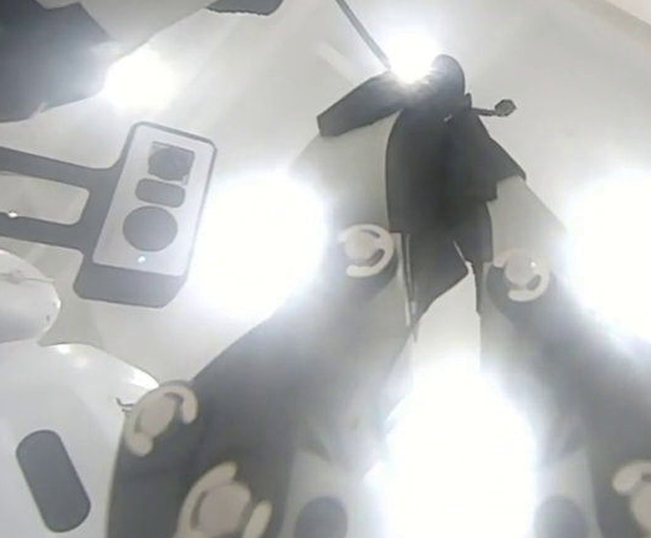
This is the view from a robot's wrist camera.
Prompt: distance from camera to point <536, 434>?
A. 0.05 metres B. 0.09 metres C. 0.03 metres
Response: B

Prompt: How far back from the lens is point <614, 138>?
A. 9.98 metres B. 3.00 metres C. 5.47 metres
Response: B

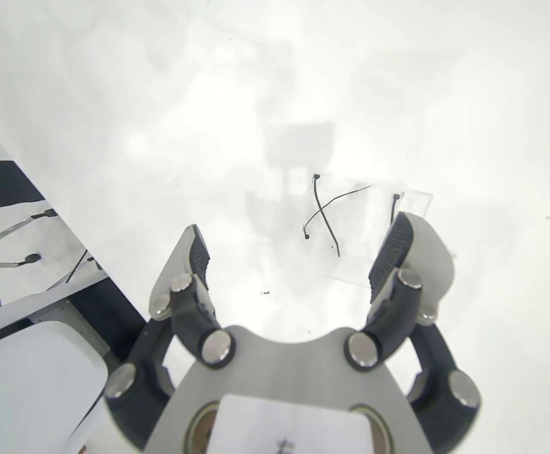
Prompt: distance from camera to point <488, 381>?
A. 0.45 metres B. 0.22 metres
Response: B

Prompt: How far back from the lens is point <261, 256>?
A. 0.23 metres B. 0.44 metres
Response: A

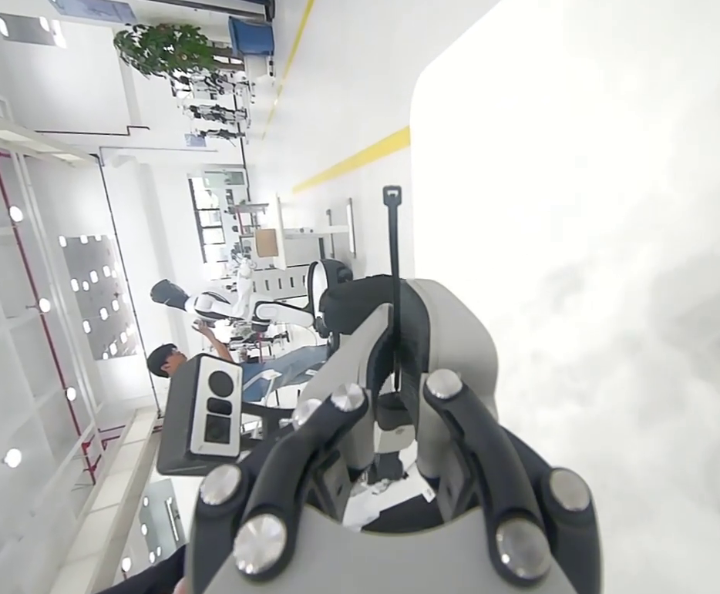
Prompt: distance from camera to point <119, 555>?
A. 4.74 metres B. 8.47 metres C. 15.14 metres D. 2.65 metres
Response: A

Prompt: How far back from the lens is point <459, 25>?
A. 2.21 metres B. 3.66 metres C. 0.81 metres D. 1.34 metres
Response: D

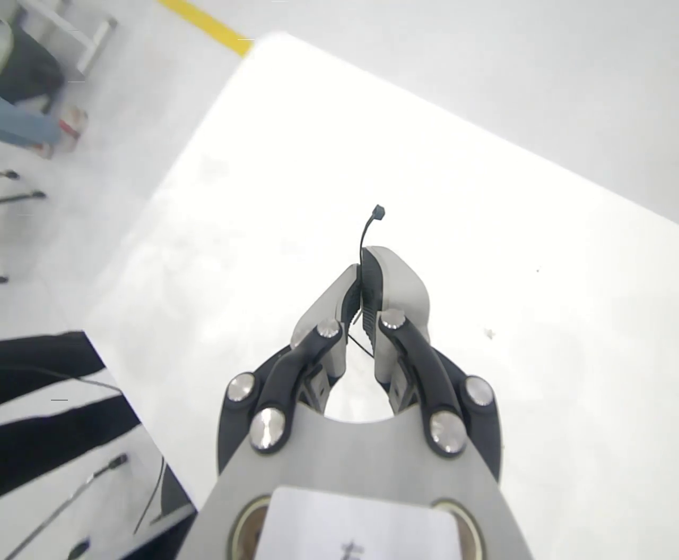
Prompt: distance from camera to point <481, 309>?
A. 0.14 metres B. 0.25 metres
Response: B

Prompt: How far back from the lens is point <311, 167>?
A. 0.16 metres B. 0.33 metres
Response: B

